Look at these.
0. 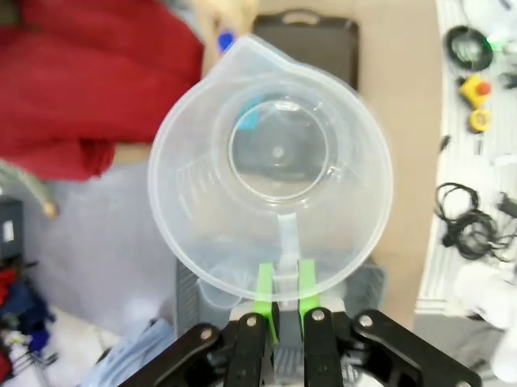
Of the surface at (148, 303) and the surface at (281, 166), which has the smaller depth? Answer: surface at (281, 166)
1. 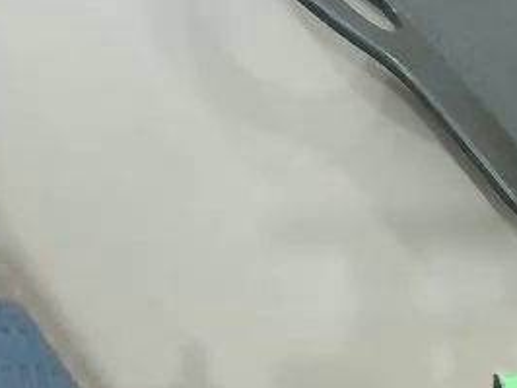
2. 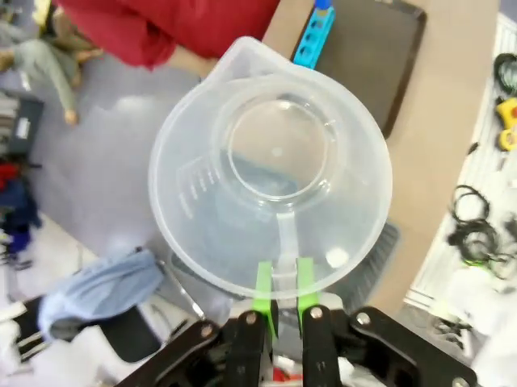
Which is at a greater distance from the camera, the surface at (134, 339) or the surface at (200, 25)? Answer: surface at (134, 339)
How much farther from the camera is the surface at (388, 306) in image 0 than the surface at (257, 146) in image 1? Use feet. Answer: 1.3
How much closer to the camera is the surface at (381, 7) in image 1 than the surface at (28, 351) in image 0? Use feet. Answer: 5.9
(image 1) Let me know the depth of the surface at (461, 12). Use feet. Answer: 0.8
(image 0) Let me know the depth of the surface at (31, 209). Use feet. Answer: 6.7
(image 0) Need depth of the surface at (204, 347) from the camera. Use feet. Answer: 0.3
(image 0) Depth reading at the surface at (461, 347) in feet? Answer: 4.6
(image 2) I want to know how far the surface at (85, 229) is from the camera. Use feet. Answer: 6.6
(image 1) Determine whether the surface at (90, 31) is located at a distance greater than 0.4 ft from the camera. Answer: yep
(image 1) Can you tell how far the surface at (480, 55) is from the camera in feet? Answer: 0.8
